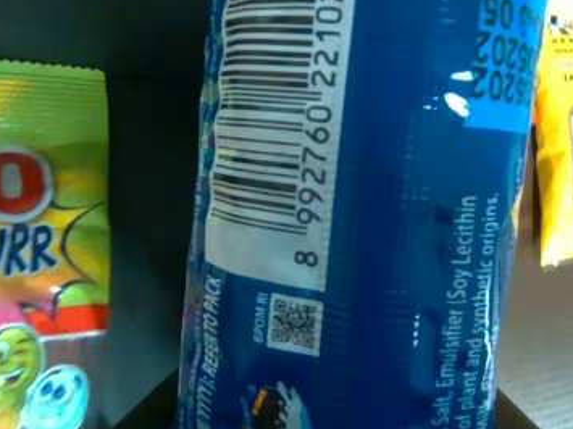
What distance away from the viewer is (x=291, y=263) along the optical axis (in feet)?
0.19

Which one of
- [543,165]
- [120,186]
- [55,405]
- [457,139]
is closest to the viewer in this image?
[457,139]

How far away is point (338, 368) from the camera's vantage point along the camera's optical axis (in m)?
0.06

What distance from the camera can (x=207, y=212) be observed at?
65 mm

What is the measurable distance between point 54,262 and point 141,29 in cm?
8.0

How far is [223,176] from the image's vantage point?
62 mm

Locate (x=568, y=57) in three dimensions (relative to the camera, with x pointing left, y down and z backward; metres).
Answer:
(-0.161, -0.090, -0.285)

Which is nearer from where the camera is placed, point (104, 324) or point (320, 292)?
point (320, 292)

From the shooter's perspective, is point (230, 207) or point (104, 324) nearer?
point (230, 207)

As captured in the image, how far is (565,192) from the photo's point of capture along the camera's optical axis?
0.28m

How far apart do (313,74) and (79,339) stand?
0.14m

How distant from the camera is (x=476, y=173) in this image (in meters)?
0.05

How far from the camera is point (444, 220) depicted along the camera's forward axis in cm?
5.4

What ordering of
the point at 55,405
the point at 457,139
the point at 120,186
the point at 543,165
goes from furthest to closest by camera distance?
the point at 543,165 → the point at 120,186 → the point at 55,405 → the point at 457,139

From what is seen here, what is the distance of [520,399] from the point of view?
287 millimetres

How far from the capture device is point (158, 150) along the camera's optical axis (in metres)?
0.19

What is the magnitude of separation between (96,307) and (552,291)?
25.7 cm

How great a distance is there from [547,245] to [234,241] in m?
0.27

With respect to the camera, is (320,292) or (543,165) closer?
(320,292)

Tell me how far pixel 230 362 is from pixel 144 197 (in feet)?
0.46

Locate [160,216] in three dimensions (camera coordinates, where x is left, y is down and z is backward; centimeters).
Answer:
(4.5, 0.1, -19.5)

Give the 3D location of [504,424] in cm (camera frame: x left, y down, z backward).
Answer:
(-2.9, 2.8, -6.8)

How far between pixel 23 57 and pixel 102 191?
0.05 m
